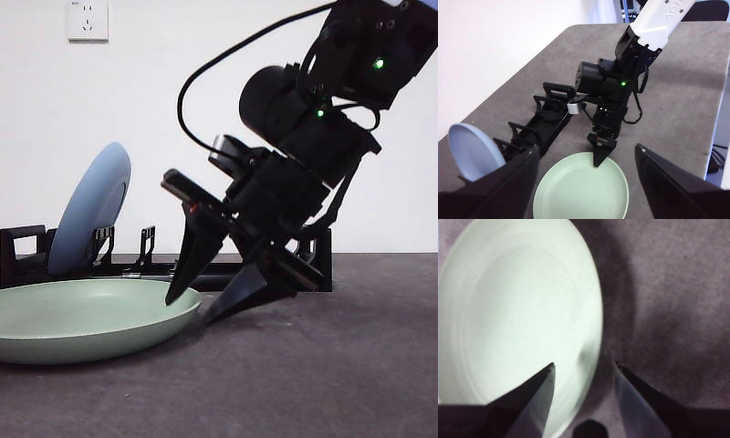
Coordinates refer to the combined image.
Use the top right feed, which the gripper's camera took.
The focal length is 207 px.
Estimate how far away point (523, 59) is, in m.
0.947
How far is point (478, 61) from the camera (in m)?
0.780
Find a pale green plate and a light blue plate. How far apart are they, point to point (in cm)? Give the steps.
Pale green plate: at (575, 192), depth ≈ 45.1 cm
Light blue plate: at (472, 153), depth ≈ 49.7 cm
Gap in the image plane ≈ 26.0 cm
Depth gap = 49.7 - 45.1 = 4.6 cm
Straight-line distance = sqrt(gap in the image plane^2 + depth gap^2) = sqrt(26.0^2 + 4.6^2) = 26.4 cm
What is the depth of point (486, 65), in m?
0.808
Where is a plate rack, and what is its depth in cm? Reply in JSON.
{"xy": [550, 119], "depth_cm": 62.5}
